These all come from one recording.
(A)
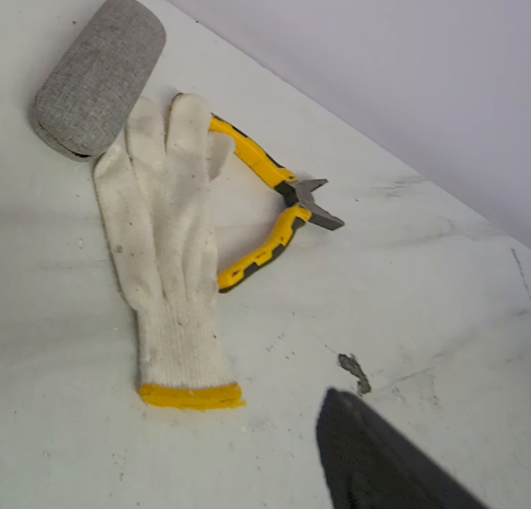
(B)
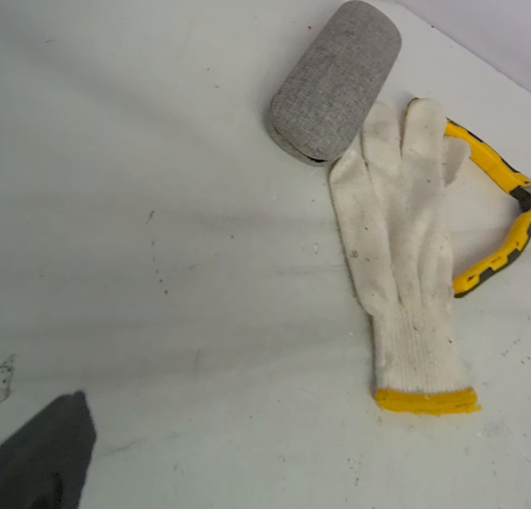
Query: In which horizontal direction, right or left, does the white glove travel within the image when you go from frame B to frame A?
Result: Left
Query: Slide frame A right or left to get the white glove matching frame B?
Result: Right
